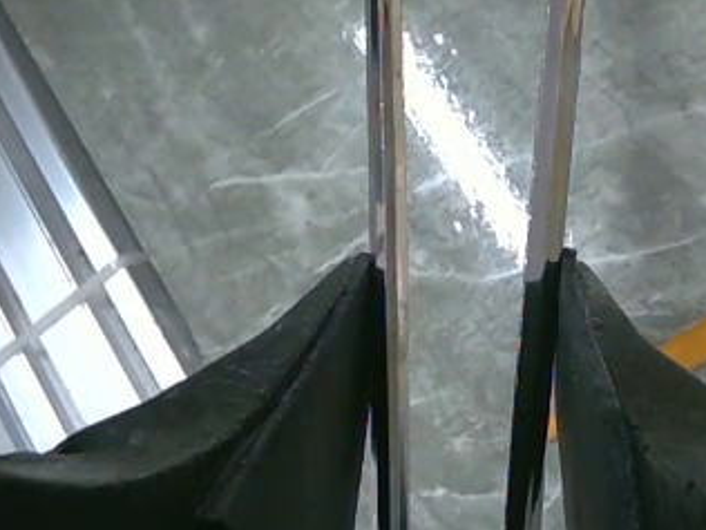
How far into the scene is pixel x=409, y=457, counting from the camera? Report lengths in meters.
About 0.240 meters.
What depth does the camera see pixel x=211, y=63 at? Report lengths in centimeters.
Maybe 26.7 centimeters.
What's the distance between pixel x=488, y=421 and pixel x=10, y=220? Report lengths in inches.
That's roughly 6.7 inches.
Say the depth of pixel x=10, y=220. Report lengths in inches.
I'd estimate 11.9 inches.
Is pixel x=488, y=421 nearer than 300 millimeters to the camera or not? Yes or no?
yes
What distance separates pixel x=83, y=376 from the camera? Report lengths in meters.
The camera is 0.288 meters from pixel x=83, y=376.
